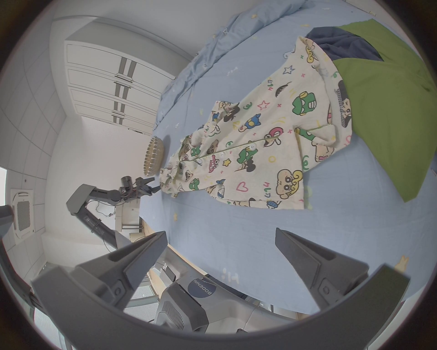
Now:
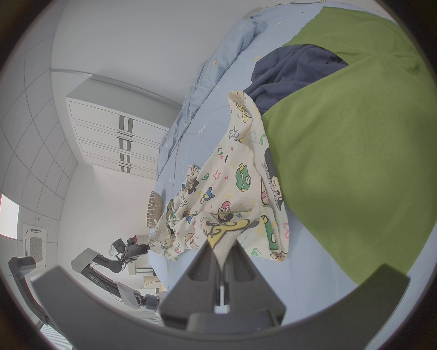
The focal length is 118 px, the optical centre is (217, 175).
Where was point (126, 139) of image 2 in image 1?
[124, 84]
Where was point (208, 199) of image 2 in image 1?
[252, 127]
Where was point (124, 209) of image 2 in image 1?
[113, 163]
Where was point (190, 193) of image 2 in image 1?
[226, 120]
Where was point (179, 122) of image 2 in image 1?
[197, 65]
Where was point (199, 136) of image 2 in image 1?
[228, 76]
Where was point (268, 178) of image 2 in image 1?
[339, 101]
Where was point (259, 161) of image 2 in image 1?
[331, 88]
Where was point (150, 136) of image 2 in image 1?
[151, 83]
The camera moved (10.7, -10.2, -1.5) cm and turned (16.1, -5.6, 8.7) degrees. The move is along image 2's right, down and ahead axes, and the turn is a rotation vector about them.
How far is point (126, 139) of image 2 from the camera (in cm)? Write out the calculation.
In image 1: (124, 84)
Lens distortion: too large to triangulate
Depth ~ 135.9 cm
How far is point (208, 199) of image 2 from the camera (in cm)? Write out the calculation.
In image 1: (252, 127)
Lens distortion: small
With the camera's turn undone = (252, 127) rotated by (-16.1, 5.6, -8.7) degrees = (257, 156)
Parallax in x = 257 - 208 = 49 px
Pixels from centre = 257 - 217 = 40 px
Depth = (focal length * move right - pixels from centre * move ahead) / parallax = (118 * 10.7 - 40 * (-1.5)) / 49 = (1262.6 - (-60)) / 49 = 1322.6 / 49 = 27.0 cm
